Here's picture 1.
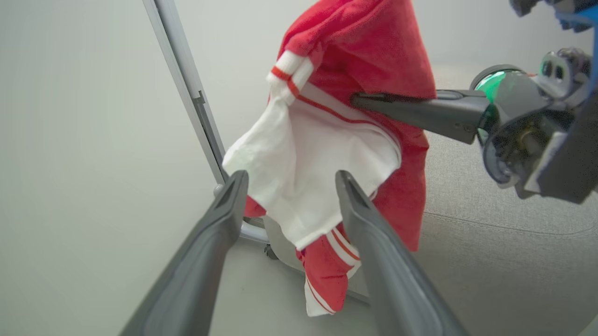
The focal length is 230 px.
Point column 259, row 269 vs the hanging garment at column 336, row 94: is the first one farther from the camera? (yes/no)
Yes
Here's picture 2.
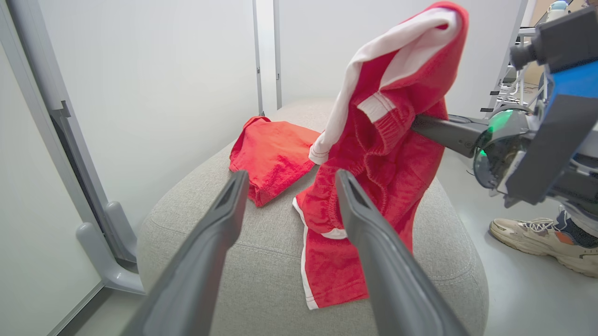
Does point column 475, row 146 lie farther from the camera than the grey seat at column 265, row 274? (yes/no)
No
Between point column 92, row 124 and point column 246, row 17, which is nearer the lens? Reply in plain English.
That's point column 92, row 124.
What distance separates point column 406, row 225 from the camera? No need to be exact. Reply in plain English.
I'd say 227 millimetres.
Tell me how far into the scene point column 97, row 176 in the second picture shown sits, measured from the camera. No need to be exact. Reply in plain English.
Depth: 527 millimetres.
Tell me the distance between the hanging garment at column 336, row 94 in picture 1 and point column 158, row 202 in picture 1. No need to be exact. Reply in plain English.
Looks like 520 millimetres.
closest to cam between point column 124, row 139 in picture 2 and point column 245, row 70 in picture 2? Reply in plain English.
Point column 124, row 139 in picture 2, I think.
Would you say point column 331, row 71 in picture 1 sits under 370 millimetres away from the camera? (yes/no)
Yes
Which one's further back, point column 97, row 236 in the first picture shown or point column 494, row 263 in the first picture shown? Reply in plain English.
Point column 97, row 236 in the first picture shown is the farther one.
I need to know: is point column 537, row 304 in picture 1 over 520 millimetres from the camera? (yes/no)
No
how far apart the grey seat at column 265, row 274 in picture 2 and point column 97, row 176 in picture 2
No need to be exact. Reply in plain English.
Roughly 501 millimetres in a straight line.
